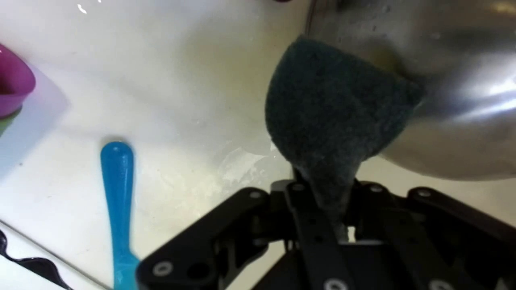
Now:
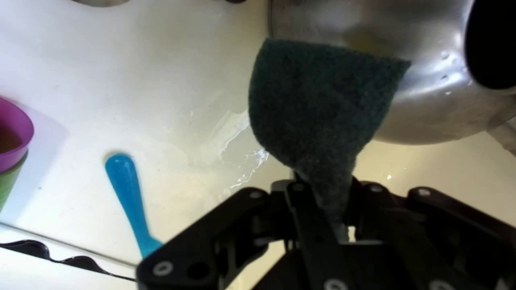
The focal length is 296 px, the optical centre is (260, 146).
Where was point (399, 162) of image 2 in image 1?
hidden
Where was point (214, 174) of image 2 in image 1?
[218, 186]
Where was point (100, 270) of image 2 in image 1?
[60, 282]
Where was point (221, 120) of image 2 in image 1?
[238, 126]
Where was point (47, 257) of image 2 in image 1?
[3, 251]
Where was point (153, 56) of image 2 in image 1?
[182, 42]
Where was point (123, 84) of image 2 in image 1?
[143, 65]
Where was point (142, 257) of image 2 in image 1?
[114, 274]
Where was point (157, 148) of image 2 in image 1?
[163, 143]
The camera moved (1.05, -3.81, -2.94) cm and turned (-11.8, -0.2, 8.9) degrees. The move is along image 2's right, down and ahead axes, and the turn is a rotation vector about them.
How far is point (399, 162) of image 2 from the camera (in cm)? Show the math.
In image 1: hidden, so can't triangulate
Estimated depth ≈ 32.8 cm
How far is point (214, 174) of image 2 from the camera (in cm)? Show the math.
In image 1: (218, 186)
Lens distortion: small
Corrected for the turn = (218, 186) rotated by (11.8, 0.2, -8.9) degrees = (221, 131)
Shift in y = 131 − 174 = -43 px
Pixels from centre = 131 − 146 = -15 px
Depth = (focal length × move down − pixels from centre × move ahead) / shift = (296 × (-3.81) − (-15) × (-2.94)) / (-43) = (-1127.76 − 44.1) / (-43) = -1171.86 / (-43) = 27.3 cm
